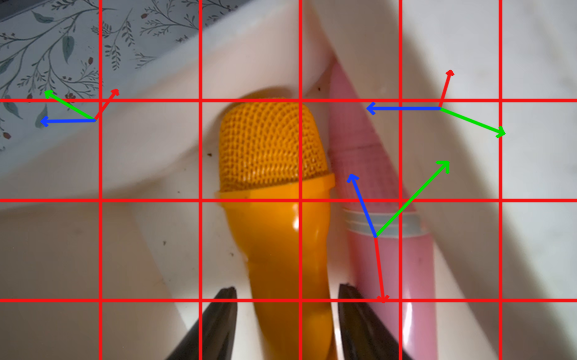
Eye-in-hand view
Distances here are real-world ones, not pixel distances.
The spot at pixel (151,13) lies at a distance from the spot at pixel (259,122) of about 323 mm.
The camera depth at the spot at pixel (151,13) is 271 mm.
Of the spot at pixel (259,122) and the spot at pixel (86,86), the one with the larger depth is the spot at pixel (86,86).
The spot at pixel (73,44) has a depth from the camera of 264 mm.
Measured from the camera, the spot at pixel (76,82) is 264 mm away.
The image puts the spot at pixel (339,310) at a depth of 92 mm.
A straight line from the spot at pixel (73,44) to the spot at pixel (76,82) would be 47 mm long.
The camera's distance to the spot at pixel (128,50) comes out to 269 mm.
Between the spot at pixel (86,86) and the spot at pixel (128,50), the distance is 69 mm.
